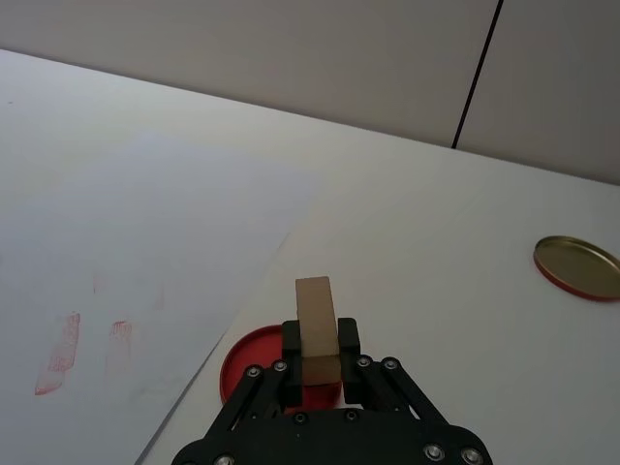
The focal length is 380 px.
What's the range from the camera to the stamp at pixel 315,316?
approximately 17.0 centimeters

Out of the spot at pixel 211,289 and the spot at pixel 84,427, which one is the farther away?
the spot at pixel 211,289

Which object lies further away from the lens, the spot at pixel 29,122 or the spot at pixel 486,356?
the spot at pixel 29,122

